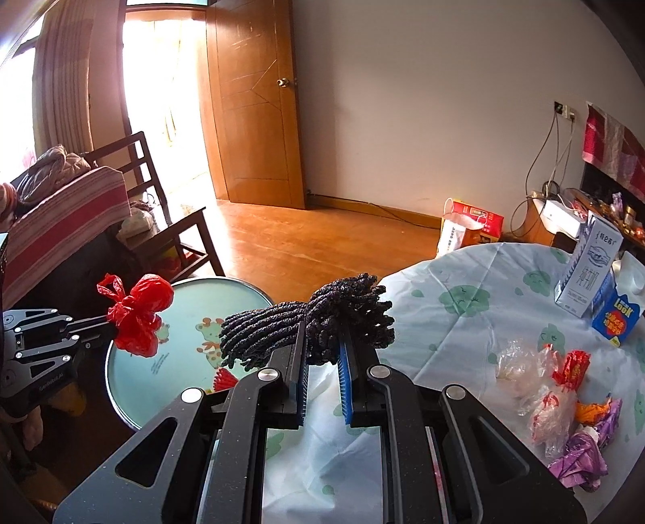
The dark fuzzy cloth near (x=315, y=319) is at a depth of 11.2 centimeters.
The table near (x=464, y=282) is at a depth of 25.4 centimeters.
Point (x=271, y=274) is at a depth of 128.7 centimeters.
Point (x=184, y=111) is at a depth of 254.1 centimeters.
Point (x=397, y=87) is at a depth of 117.2 centimeters.
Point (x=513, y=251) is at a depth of 29.7 centimeters.
